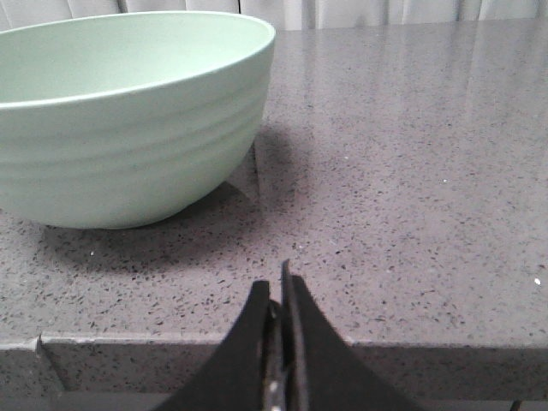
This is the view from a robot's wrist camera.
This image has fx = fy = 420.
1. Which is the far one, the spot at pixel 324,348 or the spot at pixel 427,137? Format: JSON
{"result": "spot at pixel 427,137"}
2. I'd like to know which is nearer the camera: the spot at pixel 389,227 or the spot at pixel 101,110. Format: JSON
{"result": "spot at pixel 101,110"}
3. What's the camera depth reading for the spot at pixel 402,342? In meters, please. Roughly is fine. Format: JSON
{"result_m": 0.18}
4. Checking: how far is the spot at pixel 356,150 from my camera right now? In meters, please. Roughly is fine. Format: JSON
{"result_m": 0.33}
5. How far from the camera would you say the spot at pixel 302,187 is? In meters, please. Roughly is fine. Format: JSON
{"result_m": 0.28}
